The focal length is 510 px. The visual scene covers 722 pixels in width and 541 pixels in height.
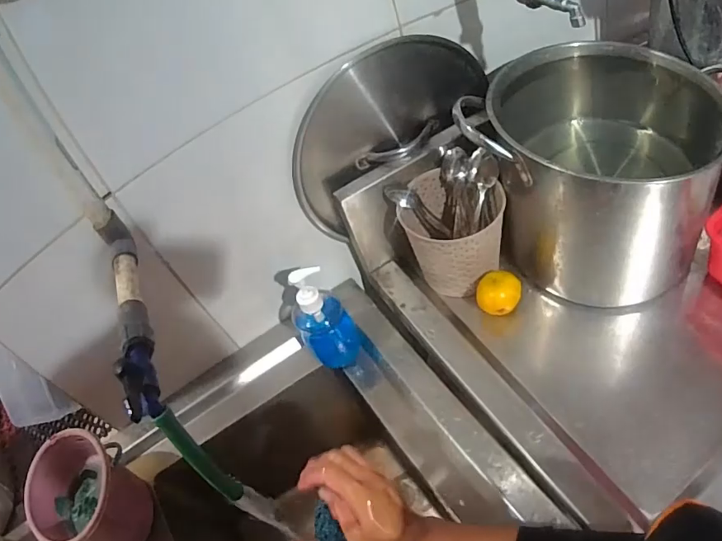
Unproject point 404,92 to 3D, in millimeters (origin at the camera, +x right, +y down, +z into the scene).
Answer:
(54, -242, 663)

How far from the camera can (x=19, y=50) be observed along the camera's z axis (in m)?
0.387

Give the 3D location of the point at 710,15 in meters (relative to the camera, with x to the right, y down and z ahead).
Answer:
(0.460, -0.358, 0.507)

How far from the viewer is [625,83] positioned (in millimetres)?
871

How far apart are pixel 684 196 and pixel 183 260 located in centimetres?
63.8

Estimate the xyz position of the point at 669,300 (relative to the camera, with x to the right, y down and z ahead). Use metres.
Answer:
(0.433, 0.042, 0.624)

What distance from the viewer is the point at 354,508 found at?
0.414m

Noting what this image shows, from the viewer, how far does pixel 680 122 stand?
0.667 meters

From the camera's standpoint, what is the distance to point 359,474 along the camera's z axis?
1.423 ft

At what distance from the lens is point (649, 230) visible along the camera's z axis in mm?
578

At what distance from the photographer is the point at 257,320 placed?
2.508ft

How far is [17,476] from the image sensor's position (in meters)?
0.727

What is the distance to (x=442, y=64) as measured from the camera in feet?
2.119
